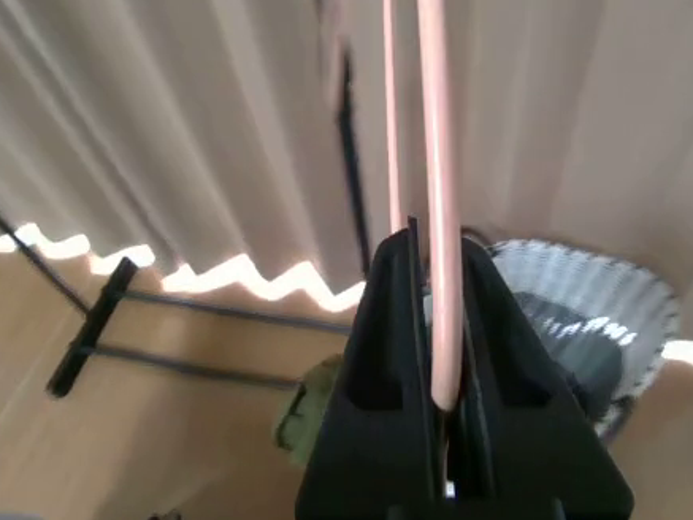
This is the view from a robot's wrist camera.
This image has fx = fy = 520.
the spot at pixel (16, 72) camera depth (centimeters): 101.2
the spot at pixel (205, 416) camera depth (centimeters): 120.1
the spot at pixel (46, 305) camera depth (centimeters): 143.6
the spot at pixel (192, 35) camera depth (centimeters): 81.5
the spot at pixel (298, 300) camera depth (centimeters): 134.1
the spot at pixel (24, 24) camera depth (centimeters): 84.1
